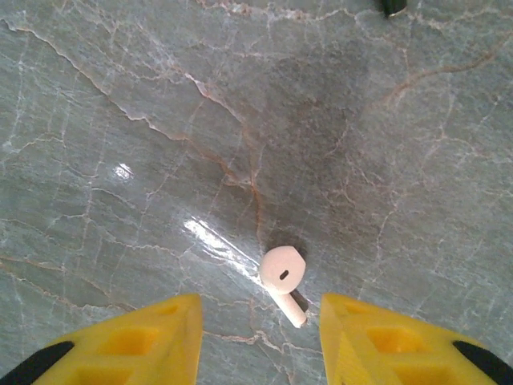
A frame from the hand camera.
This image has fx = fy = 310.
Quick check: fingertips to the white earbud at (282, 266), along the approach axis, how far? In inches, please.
0.6 in.
